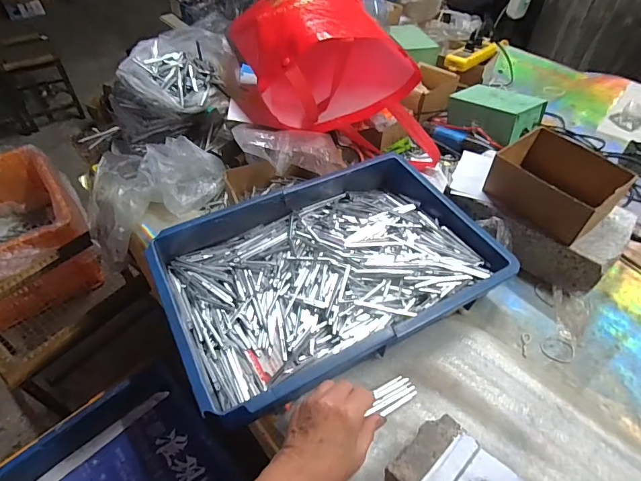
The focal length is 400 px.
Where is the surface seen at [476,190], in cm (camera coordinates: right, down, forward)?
(24.0, -7.7, 61.1)

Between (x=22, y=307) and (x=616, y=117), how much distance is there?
1529 mm

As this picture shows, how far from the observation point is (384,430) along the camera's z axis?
44.7 cm

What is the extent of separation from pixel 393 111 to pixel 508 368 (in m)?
0.462

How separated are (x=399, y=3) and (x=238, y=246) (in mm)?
848

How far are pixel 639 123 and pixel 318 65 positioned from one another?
28.75 inches

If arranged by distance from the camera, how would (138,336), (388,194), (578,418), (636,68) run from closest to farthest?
(578,418) → (388,194) → (138,336) → (636,68)

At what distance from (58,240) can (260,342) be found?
753 millimetres

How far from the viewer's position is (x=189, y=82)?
2.346 feet

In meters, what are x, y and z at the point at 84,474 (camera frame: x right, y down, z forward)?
(-0.373, 0.370, 0.630)

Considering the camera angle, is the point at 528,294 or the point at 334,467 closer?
the point at 334,467

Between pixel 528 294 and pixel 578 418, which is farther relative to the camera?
pixel 528 294

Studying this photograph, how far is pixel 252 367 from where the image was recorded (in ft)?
1.601

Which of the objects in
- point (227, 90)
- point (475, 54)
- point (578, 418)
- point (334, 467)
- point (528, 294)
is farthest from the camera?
point (475, 54)

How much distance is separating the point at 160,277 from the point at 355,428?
300mm

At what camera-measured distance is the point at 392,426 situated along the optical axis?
45.0 cm

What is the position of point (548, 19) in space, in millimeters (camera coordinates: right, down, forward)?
(905, -878, 1580)

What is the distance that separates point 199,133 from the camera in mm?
795

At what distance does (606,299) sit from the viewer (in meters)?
0.570

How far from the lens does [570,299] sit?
1.818ft

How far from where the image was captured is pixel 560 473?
417 millimetres

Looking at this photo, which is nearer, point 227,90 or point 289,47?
point 289,47

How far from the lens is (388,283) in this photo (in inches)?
21.23
